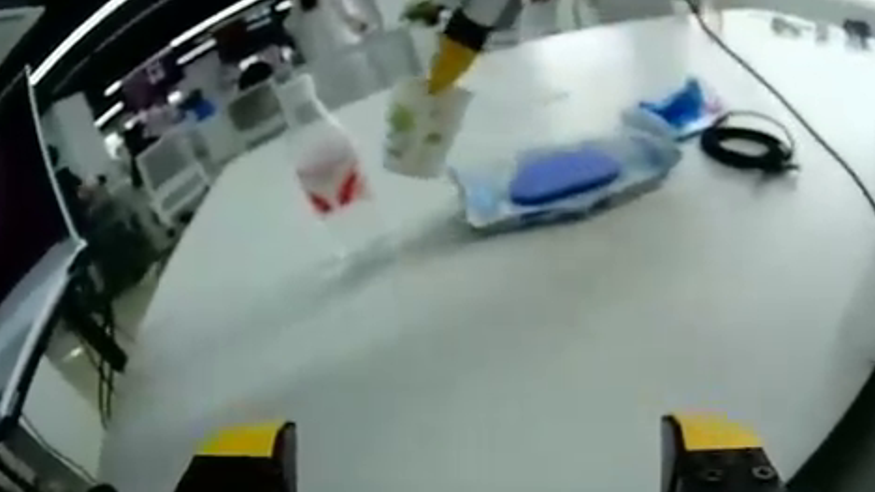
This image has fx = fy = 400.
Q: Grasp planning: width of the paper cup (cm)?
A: Approx. 5.7 cm
